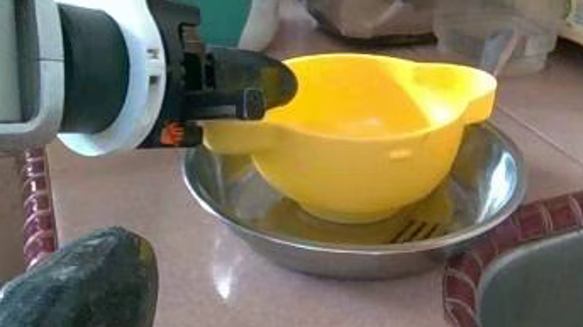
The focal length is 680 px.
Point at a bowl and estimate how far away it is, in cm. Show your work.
Position in the image: (383, 139)
Endpoints: (211, 122), (457, 150)
Size in the image = √((457 − 211)² + (150 − 122)²) = 248 px
True size ≈ 11.5 cm
Distance from the camera = focal length × true size / size in the image = 680 × 11.5 / 248 = 31.5 cm
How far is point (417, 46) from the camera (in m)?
0.537
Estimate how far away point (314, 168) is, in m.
0.304
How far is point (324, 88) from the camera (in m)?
0.373
